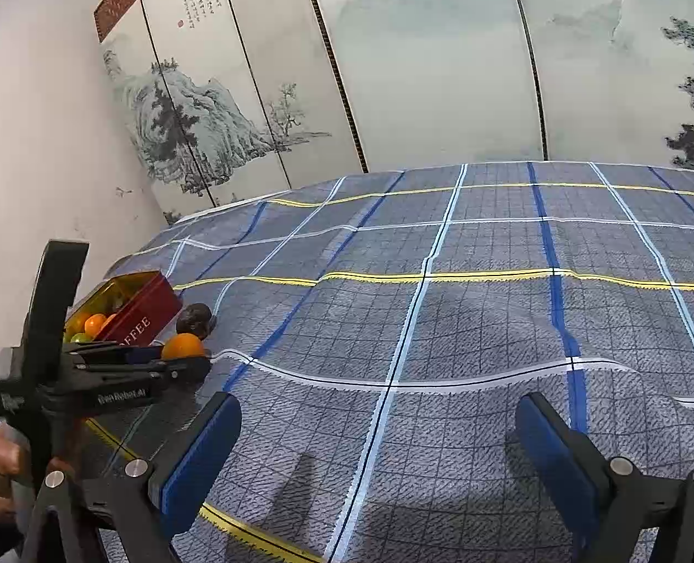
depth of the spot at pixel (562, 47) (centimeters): 49.1
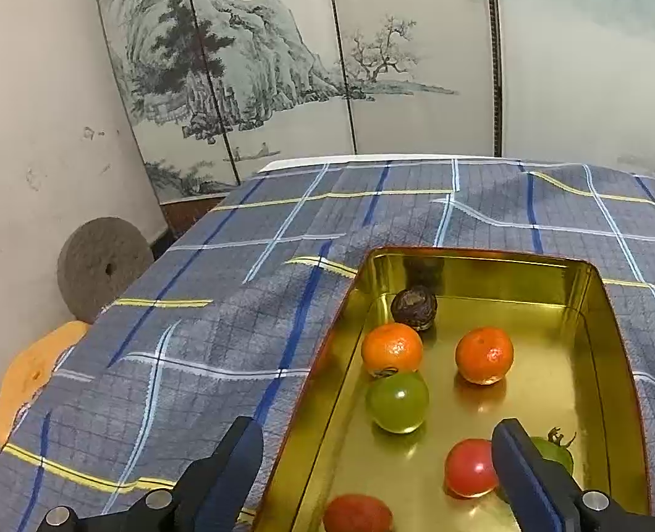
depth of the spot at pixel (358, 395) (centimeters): 23.7
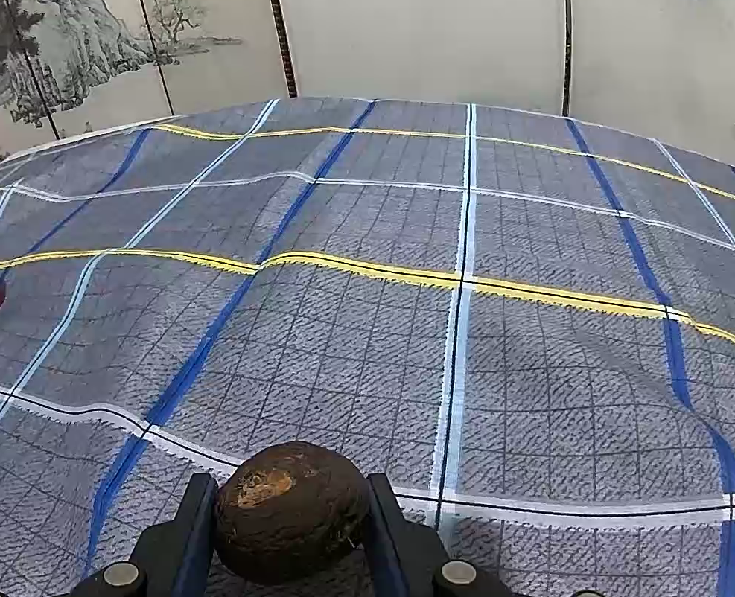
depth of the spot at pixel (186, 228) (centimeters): 27.3
